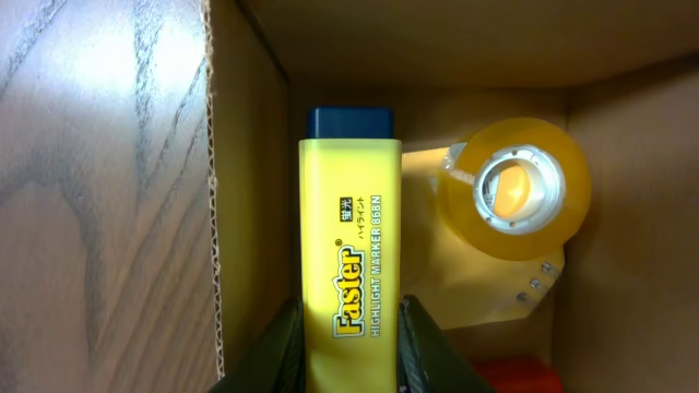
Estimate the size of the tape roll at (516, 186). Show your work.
Actual size ~ 5.4 cm
Edges: (473, 245), (564, 133)
Size in pixels = sqrt((564 - 473)**2 + (245 - 133)**2) = 144 px
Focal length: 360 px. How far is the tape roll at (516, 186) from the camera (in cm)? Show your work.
Depth = focal length * actual size / size in pixels = 360 * 5.4 / 144 = 13.5 cm
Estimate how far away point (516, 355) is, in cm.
17.4
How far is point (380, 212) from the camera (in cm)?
8.3
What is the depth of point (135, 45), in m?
0.156
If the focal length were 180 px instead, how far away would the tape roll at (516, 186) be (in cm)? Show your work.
Depth = focal length * actual size / size in pixels = 180 * 5.4 / 144 = 6.8 cm
